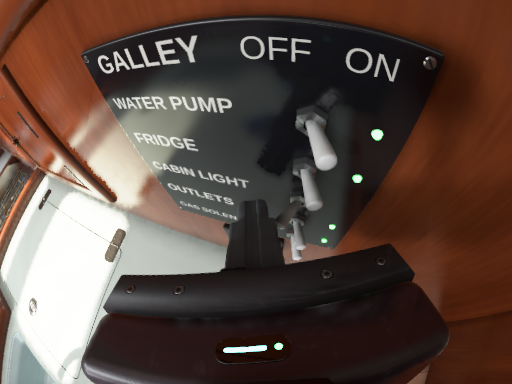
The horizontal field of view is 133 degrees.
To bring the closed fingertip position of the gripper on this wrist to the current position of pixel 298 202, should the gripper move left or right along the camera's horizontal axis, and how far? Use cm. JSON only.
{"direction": "right", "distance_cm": 3.3}

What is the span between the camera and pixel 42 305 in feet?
1.082

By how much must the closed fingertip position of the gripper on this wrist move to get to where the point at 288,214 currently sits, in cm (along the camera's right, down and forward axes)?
(2.5, 0.1, -1.1)

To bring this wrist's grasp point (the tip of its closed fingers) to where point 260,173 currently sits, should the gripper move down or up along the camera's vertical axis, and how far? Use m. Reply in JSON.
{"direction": "up", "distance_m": 0.028}

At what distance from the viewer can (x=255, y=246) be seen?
0.354 feet

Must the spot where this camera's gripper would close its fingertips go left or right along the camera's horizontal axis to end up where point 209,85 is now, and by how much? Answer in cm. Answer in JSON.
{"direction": "left", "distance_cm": 2.1}

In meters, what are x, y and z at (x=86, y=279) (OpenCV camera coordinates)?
(-0.390, 0.202, 0.374)

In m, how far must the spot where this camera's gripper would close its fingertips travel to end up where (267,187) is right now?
0.021

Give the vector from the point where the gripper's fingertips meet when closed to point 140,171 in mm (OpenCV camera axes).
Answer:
(-133, -39, 70)

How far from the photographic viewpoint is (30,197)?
0.524m

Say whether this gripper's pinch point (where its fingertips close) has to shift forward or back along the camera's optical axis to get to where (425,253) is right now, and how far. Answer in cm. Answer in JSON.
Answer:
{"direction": "forward", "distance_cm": 2.5}

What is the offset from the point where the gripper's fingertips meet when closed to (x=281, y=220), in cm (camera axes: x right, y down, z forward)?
(1.9, 0.5, -1.4)

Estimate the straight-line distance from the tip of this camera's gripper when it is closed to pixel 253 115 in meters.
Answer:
0.076

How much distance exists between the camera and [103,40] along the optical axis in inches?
3.52

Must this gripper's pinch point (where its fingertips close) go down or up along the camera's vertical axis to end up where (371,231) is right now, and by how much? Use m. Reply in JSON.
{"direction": "down", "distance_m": 0.022}

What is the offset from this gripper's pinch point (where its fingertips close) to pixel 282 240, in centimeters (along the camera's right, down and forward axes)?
(3.4, 4.4, 9.8)

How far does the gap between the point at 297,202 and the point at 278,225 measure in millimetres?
22

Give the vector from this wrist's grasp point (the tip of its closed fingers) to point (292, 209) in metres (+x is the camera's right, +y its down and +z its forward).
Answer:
(0.028, -0.002, -0.009)
